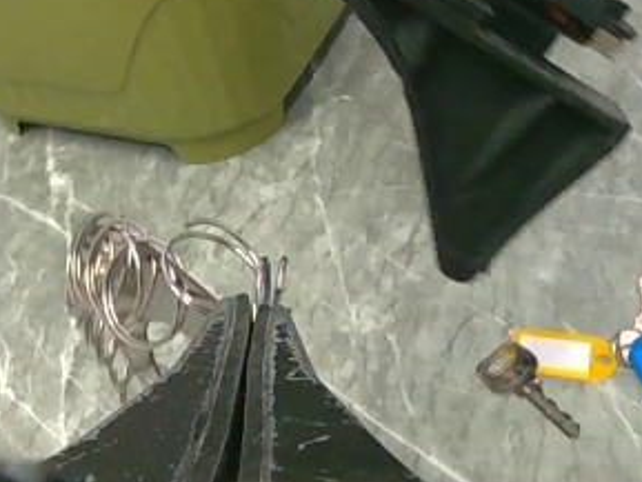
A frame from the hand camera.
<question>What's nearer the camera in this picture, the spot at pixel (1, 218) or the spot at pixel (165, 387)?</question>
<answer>spot at pixel (165, 387)</answer>
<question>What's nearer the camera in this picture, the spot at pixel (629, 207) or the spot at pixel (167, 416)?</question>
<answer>spot at pixel (167, 416)</answer>
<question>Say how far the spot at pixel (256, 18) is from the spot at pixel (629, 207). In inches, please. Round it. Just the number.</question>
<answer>8</answer>
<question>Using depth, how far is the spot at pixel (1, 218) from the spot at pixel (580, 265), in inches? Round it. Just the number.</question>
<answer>13</answer>
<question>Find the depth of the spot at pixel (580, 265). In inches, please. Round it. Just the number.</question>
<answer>17</answer>
